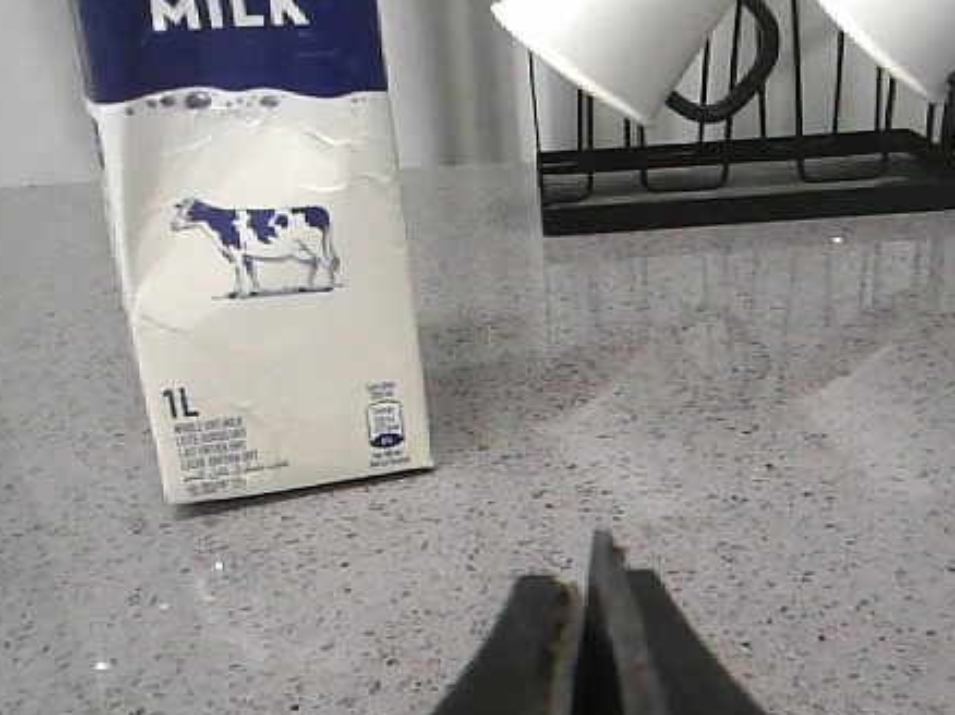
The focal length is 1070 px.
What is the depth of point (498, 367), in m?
0.394
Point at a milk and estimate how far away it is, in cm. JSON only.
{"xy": [232, 51], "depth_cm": 25.9}
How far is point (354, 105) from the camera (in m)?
0.269
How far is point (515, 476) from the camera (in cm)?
31.8
